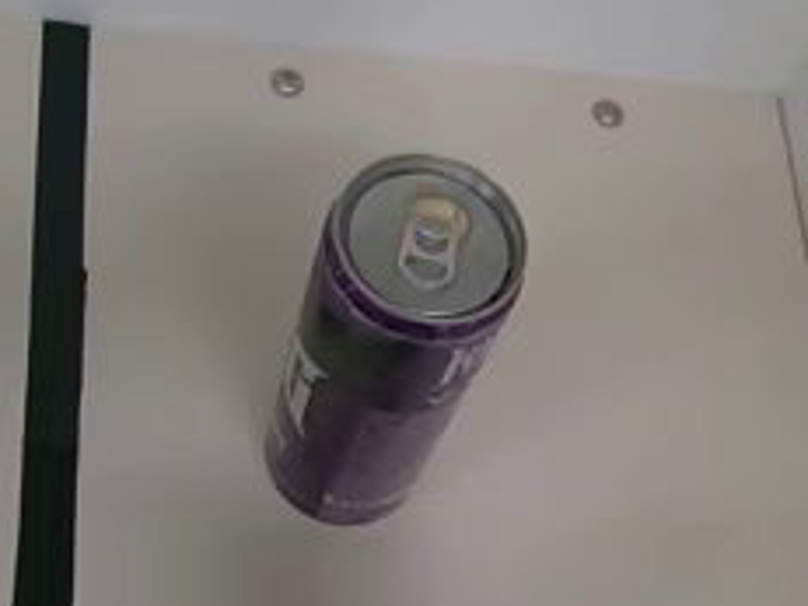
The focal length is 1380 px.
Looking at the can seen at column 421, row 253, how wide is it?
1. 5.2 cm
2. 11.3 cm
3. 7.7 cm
1. 5.2 cm
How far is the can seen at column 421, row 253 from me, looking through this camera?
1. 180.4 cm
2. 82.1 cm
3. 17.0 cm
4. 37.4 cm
4. 37.4 cm
